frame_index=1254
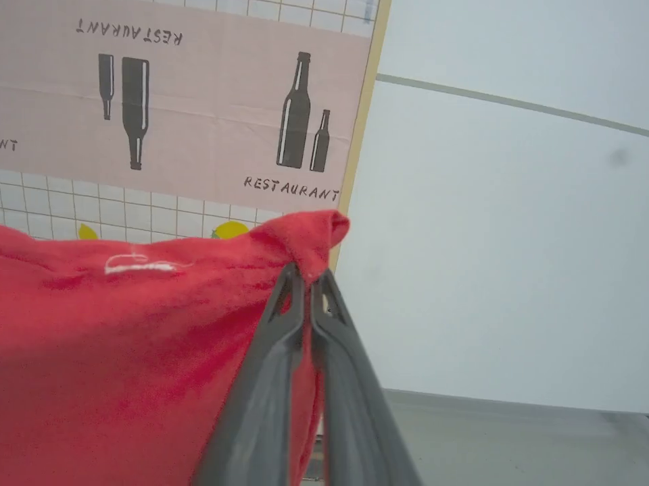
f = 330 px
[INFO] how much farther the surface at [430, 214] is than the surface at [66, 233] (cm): 16.6
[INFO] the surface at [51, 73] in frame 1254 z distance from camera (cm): 49.9
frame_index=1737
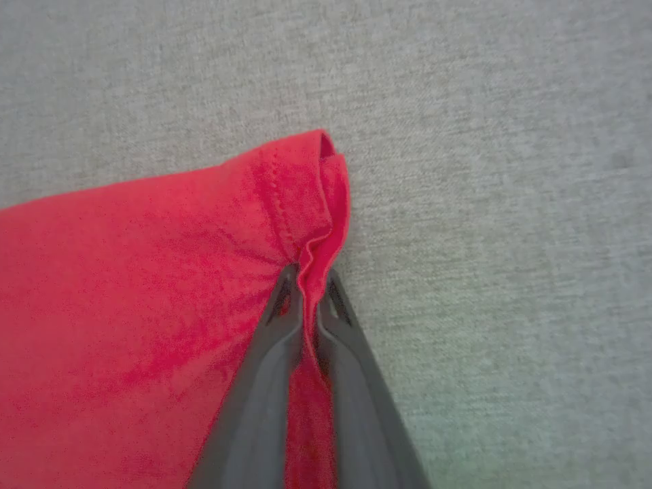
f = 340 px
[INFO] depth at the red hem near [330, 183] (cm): 9.3
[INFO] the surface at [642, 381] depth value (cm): 9.3
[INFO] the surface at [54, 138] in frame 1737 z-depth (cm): 11.2
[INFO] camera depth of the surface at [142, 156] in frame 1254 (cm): 56.5
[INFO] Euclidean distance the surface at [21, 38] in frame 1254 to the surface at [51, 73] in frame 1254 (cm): 6.6
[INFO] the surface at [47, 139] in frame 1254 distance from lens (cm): 53.7
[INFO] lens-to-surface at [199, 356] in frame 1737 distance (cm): 9.6
